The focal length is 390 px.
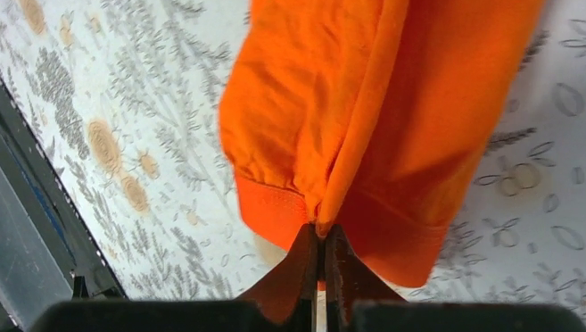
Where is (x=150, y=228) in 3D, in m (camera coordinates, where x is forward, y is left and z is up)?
(0.295, 0.106, -0.047)

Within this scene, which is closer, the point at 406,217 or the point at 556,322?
the point at 556,322

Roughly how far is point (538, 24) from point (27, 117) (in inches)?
15.98

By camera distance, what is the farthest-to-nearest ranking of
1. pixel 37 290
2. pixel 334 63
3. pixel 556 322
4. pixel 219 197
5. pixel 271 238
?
pixel 37 290 > pixel 219 197 > pixel 271 238 > pixel 334 63 > pixel 556 322

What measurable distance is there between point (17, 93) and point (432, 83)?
0.38 meters

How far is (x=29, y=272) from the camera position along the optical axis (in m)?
0.55

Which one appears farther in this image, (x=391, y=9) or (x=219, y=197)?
(x=219, y=197)

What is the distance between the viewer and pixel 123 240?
13.10 inches

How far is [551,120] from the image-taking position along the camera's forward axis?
11.1cm

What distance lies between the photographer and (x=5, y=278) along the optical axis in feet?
2.14

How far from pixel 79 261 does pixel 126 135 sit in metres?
0.21

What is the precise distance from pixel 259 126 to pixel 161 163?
130mm

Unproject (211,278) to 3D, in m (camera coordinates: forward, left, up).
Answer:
(0.264, 0.055, -0.077)

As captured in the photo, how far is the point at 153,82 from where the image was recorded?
232mm

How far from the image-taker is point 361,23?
4.65 inches

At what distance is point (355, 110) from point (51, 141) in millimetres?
324

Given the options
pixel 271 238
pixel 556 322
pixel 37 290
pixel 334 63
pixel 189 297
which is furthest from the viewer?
pixel 37 290

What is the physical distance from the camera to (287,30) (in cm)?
13.1

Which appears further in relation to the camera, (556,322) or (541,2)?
(541,2)

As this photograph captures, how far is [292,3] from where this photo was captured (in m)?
0.13

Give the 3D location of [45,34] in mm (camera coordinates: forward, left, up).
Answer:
(293, 176, 93)

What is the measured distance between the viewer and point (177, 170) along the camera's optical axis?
9.68 inches

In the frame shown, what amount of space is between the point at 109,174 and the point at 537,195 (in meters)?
0.29
